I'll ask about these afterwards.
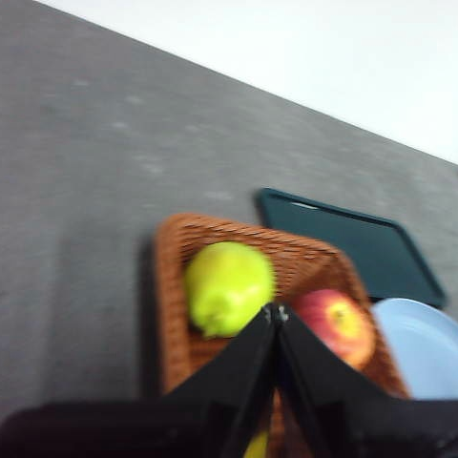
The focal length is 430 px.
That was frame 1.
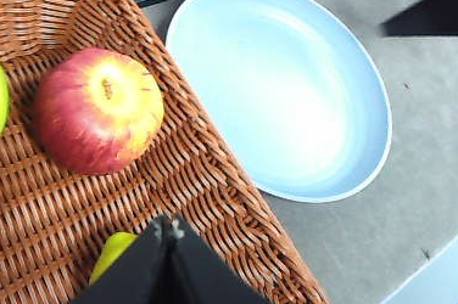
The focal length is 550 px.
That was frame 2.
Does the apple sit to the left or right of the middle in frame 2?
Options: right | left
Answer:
left
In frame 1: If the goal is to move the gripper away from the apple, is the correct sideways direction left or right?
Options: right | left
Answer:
left
